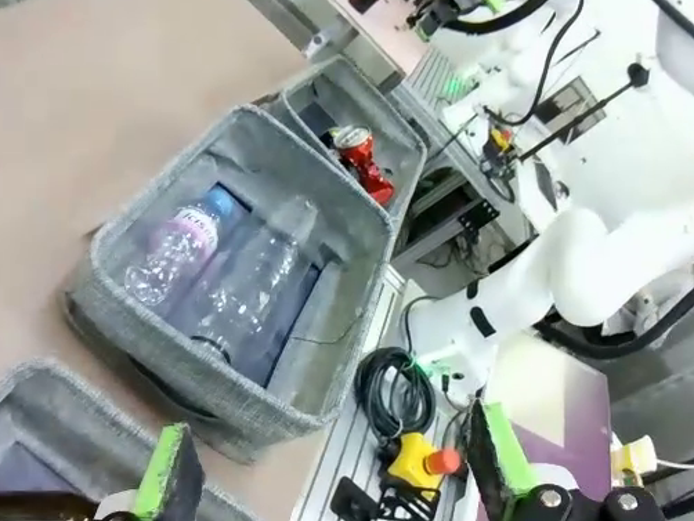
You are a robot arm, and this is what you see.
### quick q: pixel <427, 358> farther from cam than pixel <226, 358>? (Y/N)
Y

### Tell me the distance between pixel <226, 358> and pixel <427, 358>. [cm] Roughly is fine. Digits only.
50

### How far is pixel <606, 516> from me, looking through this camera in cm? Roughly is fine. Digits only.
9

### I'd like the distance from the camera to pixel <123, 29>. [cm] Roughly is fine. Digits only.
57

